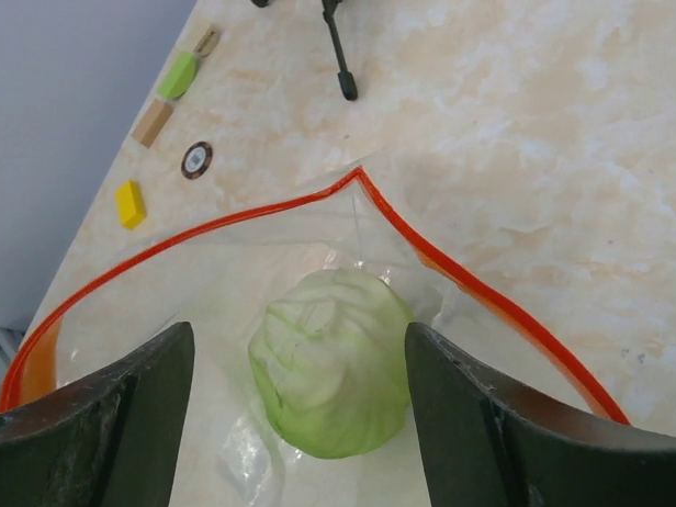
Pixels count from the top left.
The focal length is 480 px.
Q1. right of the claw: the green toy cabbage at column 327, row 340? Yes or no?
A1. yes

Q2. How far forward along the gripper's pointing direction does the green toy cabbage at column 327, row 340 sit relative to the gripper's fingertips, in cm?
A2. 3.5 centimetres

